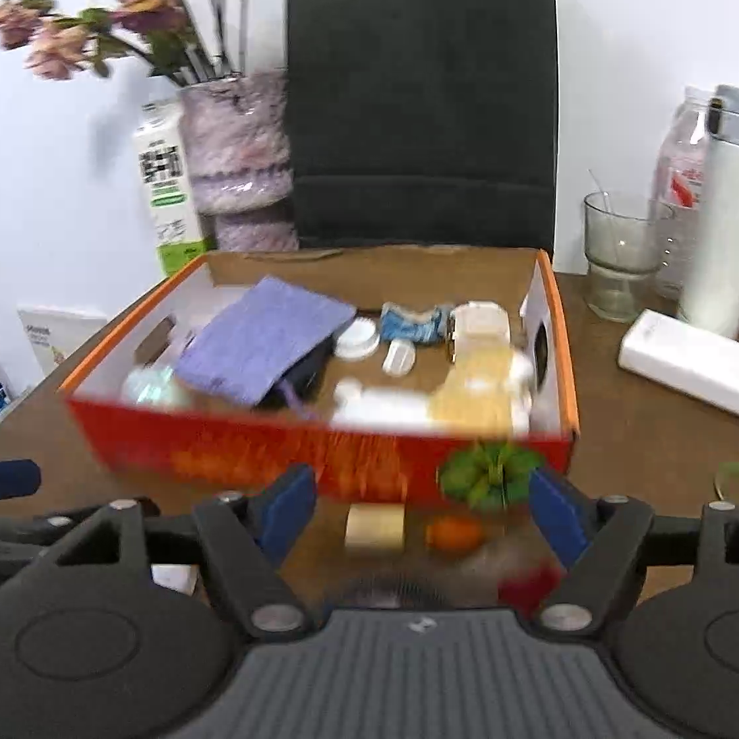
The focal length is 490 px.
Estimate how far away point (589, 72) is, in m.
0.414
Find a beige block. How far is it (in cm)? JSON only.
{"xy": [376, 527], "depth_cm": 25.4}
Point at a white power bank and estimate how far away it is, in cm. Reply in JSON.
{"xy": [707, 370], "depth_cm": 32.8}
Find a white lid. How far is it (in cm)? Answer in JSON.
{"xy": [358, 339], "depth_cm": 39.7}
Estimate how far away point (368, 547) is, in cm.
25.2
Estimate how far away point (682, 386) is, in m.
0.341
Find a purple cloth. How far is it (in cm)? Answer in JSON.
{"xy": [266, 344], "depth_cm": 35.5}
